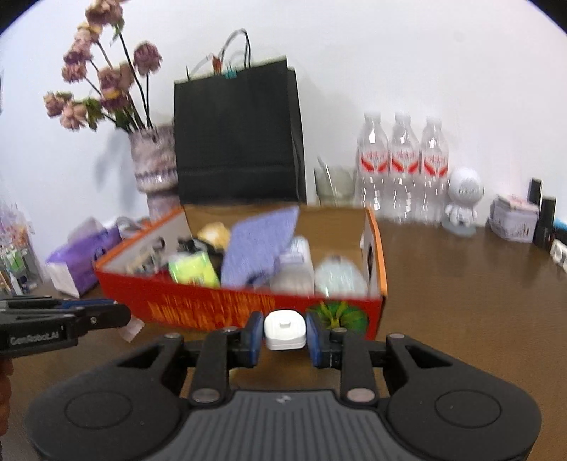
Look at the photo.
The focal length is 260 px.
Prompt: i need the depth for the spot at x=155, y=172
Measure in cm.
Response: 51.4 cm

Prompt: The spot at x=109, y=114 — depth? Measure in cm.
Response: 46.2 cm

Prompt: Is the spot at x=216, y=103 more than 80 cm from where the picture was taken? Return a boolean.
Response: false

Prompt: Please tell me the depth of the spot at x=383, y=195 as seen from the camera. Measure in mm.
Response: 496 mm

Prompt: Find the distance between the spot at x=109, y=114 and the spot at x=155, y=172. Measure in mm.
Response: 213 mm

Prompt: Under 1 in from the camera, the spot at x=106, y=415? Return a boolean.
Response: false

